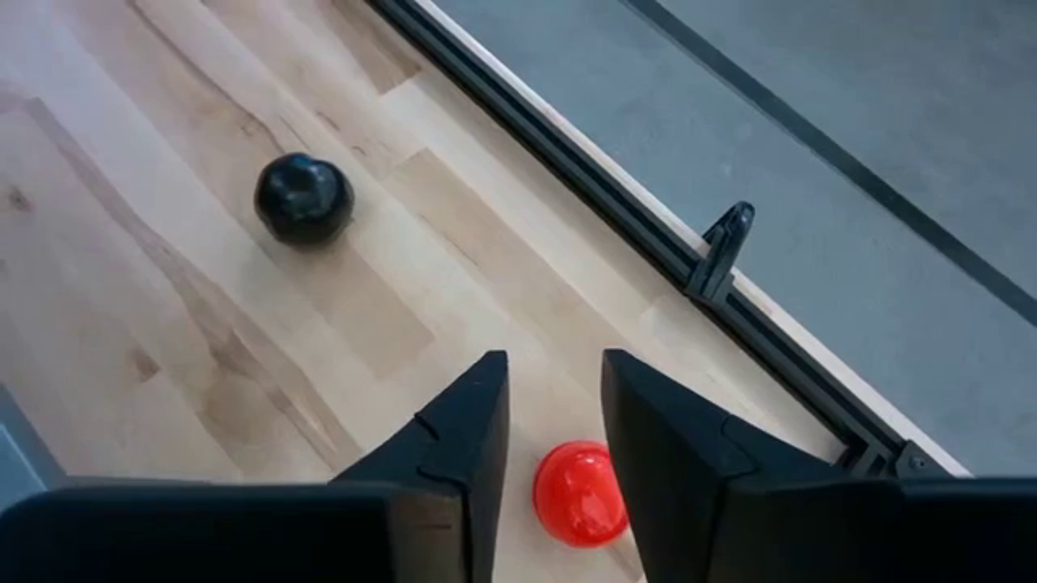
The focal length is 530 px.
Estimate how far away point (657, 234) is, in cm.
35.5
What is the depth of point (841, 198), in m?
1.464
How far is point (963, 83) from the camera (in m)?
1.656
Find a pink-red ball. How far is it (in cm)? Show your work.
Position in the image: (579, 496)
Edges: (560, 444), (592, 547)
Span in the image = sqrt((592 - 560)^2 + (547 - 444)^2) = 108 px
Real span ≈ 5.4 cm
Distance from the camera = focal length * real span / span in the image = 530 * 5.4 / 108 = 26.5 cm
